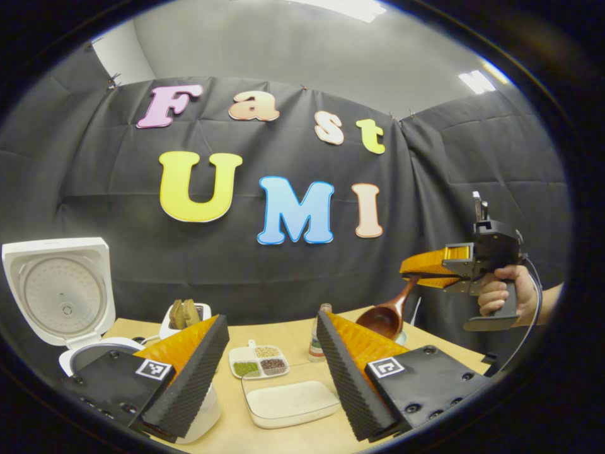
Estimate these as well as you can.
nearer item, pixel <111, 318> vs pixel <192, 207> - Pixel <111, 318>.
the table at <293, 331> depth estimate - 28.8 inches.
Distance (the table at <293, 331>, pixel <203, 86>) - 58.2 inches.
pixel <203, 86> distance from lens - 30.1 inches.
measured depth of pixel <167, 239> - 27.6 inches.
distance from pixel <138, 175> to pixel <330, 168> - 37.1 inches.
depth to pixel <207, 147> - 30.7 inches.
